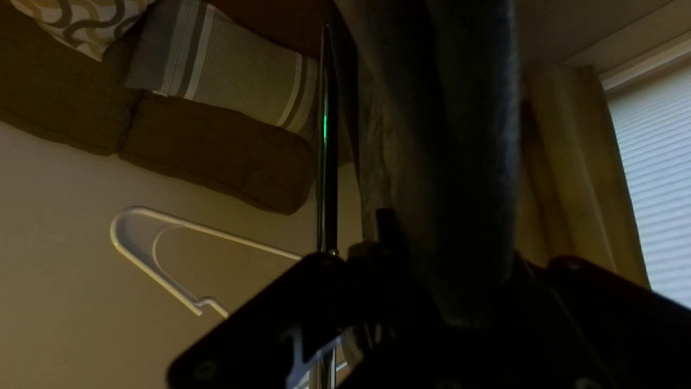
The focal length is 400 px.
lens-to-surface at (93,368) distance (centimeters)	110
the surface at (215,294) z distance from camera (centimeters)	38
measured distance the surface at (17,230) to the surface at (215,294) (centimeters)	104
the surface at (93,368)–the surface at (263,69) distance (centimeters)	100
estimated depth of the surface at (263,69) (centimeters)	127
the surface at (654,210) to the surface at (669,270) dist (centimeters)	18
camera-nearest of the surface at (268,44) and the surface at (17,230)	surface at (17,230)
